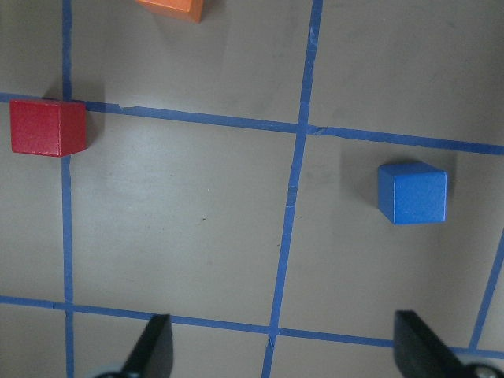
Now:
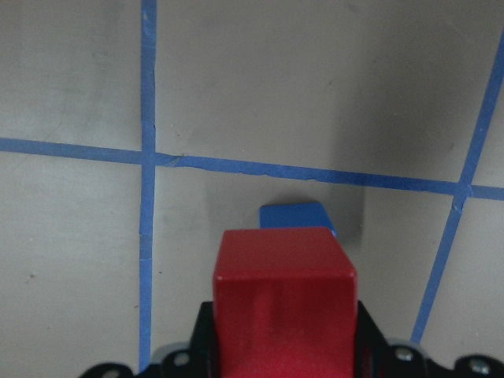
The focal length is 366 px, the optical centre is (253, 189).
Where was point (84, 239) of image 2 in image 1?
[247, 190]
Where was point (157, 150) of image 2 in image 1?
[308, 123]
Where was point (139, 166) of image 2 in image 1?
[295, 135]
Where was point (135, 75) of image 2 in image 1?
[300, 70]
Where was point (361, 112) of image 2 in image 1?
[456, 95]
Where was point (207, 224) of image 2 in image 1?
[339, 179]
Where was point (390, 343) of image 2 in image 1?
on the gripper
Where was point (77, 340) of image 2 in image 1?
[229, 273]
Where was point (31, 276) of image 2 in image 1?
[204, 218]
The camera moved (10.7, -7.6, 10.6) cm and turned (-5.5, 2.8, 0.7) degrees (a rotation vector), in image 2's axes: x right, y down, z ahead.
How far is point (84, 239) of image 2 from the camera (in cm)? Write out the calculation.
Match in image 1: (247, 190)
Lens distortion: small
Without the rotation = (247, 190) rotated by (5.5, -2.8, -0.7) degrees = (229, 155)
Disparity in x = 229 − 84 = 145 px
Pixels from centre = 229 − 253 = -24 px
Depth = (focal length × move right − pixels from centre × move ahead) / disparity = (366 × 10.7 − (-24) × 10.6) / 145 = (3916.2 − (-254.4)) / 145 = 4170.6 / 145 = 28.8 cm
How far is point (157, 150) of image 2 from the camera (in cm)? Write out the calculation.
Match in image 1: (308, 123)
Lens distortion: small
Without the rotation = (308, 123) rotated by (5.5, -2.8, -0.7) degrees = (290, 86)
Disparity in x = 290 − 157 = 133 px
Pixels from centre = 290 − 253 = 37 px
Depth = (focal length × move right − pixels from centre × move ahead) / disparity = (366 × 10.7 − 37 × 10.6) / 133 = (3916.2 − 392.2) / 133 = 3524 / 133 = 26.5 cm
